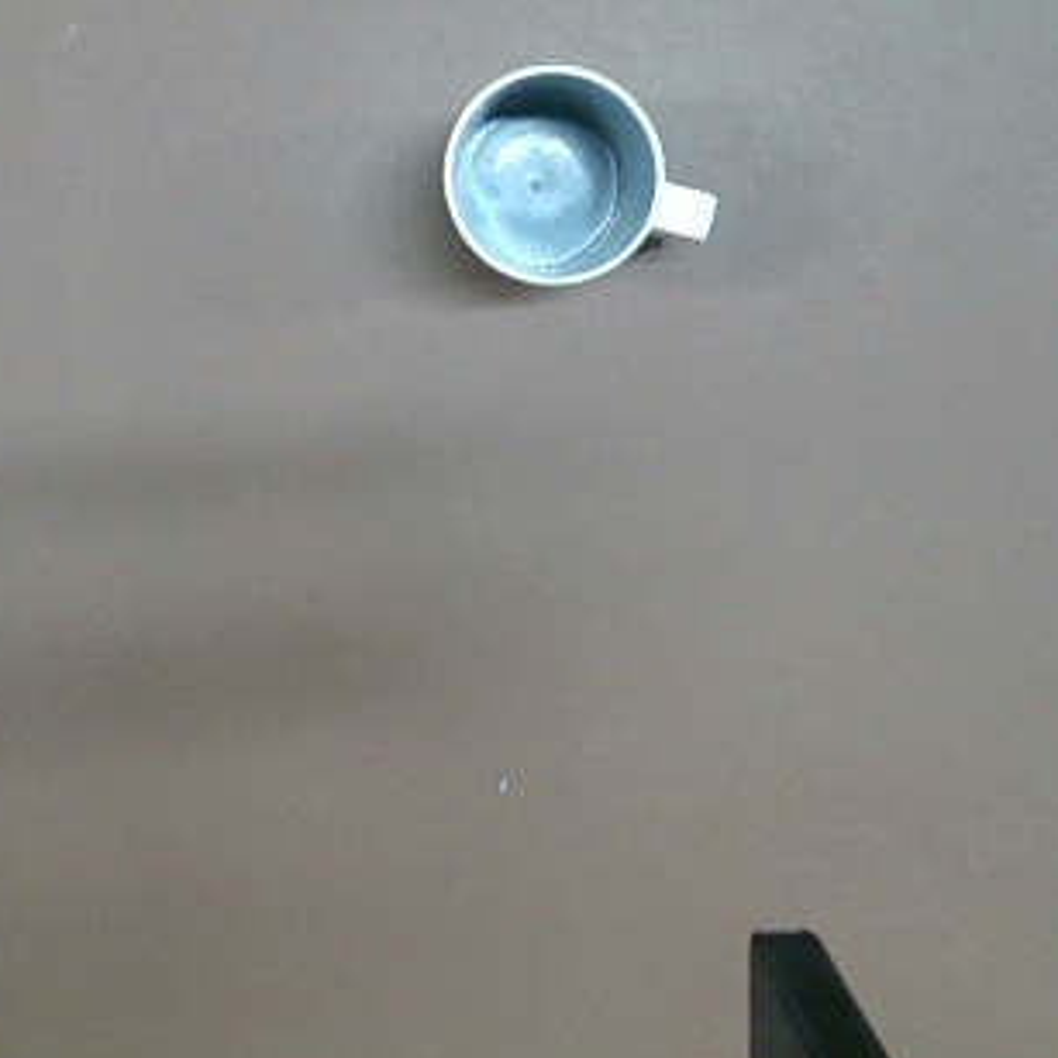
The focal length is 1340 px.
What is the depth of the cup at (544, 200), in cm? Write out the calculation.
Physical size ≈ 9.2 cm
Edges: (478, 253), (647, 121)
Size in pixels = √((647 - 478)² + (253 - 121)²) = 214 px
Distance = focal length · physical size / size in pixels = 1340 · 9.2 / 214 = 57.6 cm
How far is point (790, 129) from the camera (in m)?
0.59
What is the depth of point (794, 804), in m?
0.65
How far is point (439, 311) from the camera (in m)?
0.60
